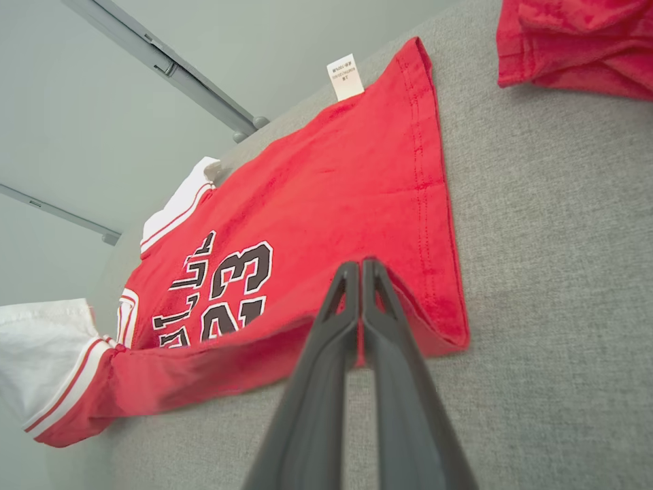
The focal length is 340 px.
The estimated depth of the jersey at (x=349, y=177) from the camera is 0.237 metres.
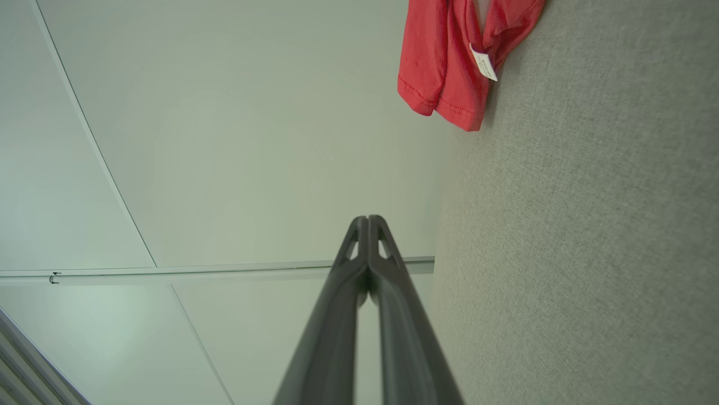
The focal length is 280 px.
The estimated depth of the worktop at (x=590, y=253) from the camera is 0.144 metres.
